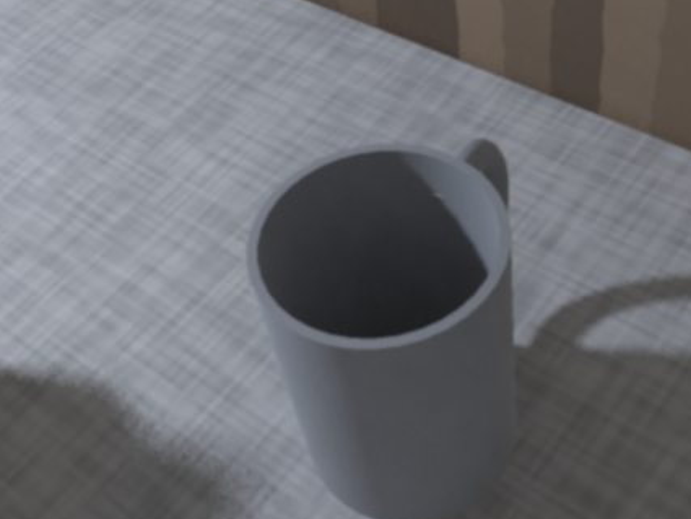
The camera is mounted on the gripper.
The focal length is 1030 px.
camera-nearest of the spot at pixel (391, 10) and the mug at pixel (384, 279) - the mug at pixel (384, 279)
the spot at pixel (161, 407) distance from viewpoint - 37.9 cm
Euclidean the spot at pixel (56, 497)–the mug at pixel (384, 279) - 13.9 cm
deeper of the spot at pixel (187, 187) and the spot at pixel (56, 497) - the spot at pixel (187, 187)
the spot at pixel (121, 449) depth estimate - 37.1 cm
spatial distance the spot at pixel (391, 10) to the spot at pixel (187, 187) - 67.3 cm
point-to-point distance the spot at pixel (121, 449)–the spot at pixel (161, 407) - 2.1 cm
